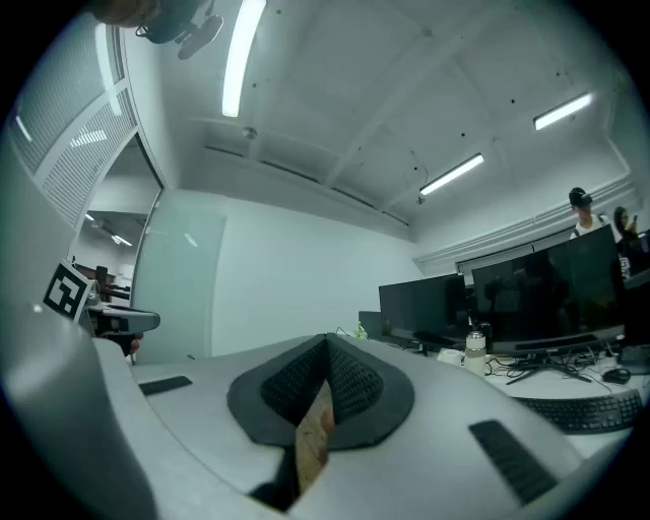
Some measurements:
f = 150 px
The spot at column 324, row 213 is at a depth of 9 feet.
The distance separating the spot at column 311, row 231 and the spot at column 311, row 317 is roughly 4 feet.
A string stretched from the spot at column 230, row 291 to the spot at column 423, row 330 would measure 6 feet.
